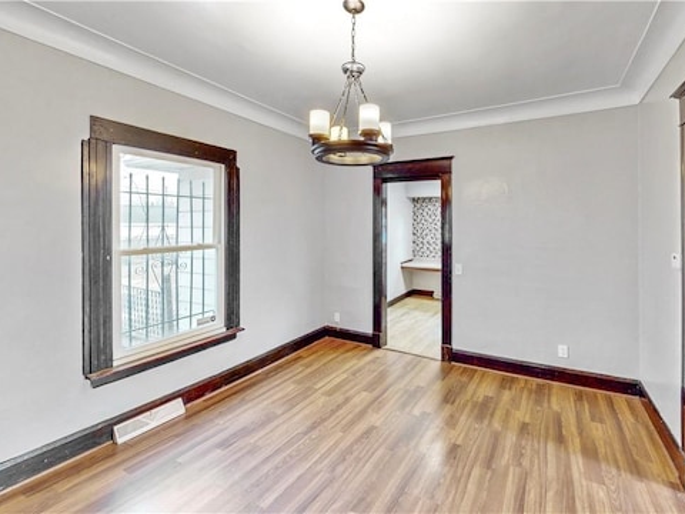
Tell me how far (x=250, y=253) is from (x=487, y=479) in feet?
9.40

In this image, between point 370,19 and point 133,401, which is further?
point 133,401

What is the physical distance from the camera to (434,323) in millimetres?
5602

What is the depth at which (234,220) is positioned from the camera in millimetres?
3617

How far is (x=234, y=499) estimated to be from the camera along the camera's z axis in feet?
6.91

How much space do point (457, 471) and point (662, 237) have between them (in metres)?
2.18

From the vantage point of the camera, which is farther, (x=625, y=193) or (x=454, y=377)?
(x=454, y=377)

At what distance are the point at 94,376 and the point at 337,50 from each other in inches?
109

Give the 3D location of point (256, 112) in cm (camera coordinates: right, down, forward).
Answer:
(-84, -146, 377)

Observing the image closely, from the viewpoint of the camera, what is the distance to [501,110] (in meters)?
3.45

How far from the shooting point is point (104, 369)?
272 cm

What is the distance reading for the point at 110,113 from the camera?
273cm

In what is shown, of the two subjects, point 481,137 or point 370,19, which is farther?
point 481,137

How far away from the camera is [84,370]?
2642 mm

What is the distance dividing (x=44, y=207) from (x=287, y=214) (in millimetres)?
2197

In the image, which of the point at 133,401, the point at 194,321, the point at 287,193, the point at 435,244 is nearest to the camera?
the point at 133,401

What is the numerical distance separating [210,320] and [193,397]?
676mm

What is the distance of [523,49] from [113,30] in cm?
266

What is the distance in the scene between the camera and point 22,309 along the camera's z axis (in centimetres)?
238

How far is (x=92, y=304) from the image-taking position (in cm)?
265

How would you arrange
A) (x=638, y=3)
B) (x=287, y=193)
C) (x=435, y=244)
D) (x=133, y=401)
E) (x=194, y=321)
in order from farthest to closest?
1. (x=435, y=244)
2. (x=287, y=193)
3. (x=194, y=321)
4. (x=133, y=401)
5. (x=638, y=3)

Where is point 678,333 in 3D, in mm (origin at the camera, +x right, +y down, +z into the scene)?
(2122, 481, 2013)

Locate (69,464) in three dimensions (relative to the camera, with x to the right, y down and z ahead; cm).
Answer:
(-171, 132, 253)
